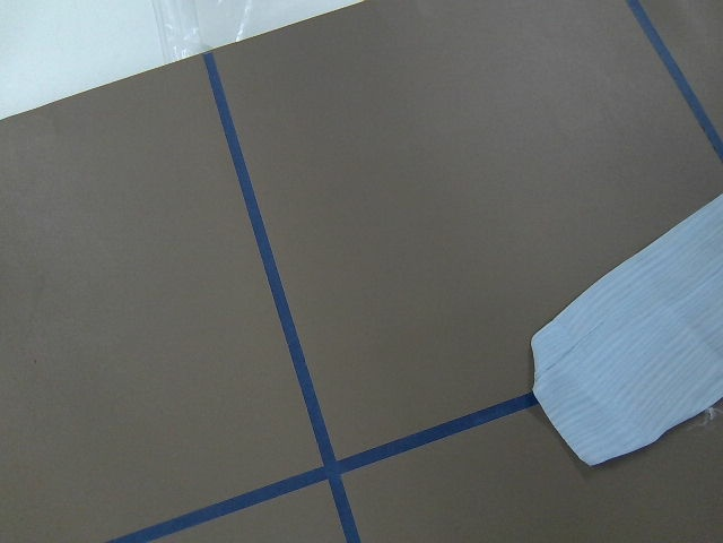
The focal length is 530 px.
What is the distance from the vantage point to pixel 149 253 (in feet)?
1.498

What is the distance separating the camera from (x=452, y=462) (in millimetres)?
401

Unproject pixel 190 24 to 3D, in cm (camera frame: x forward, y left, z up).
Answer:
(63.3, 20.7, 30.2)

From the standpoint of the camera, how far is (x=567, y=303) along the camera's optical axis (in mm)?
428

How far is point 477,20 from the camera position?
0.501 m

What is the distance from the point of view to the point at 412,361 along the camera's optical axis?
1.384 feet

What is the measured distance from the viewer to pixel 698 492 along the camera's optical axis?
1.266ft

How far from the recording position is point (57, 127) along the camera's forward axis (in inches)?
19.46

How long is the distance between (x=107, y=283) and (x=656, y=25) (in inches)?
21.74

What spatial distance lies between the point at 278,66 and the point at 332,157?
0.363ft

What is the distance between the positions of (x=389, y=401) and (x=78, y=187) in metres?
0.337

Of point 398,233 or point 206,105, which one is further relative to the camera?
point 206,105

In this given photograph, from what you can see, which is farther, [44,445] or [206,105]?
[206,105]

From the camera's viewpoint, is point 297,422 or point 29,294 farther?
point 29,294

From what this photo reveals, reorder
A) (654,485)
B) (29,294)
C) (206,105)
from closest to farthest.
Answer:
(654,485)
(29,294)
(206,105)

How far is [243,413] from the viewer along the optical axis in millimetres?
418

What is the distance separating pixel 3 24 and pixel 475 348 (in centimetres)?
69.2

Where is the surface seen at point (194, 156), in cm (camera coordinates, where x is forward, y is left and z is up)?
(47.9, 15.2, 10.7)

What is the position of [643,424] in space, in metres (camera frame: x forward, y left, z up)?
(0.397, -0.213, -0.114)

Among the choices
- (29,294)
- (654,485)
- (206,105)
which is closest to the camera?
(654,485)

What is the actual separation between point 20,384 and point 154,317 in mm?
121

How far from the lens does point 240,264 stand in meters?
0.450

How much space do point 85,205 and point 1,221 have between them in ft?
0.255
